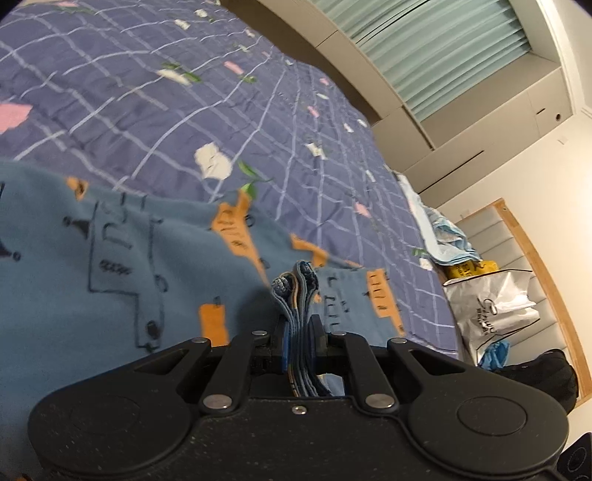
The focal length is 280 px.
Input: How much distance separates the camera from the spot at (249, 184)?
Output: 26.2cm
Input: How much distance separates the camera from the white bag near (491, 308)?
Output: 76.5cm
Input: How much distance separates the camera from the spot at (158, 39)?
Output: 27.3cm
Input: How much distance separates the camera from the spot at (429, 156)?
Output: 188.2cm
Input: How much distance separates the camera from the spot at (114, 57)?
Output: 18.9cm
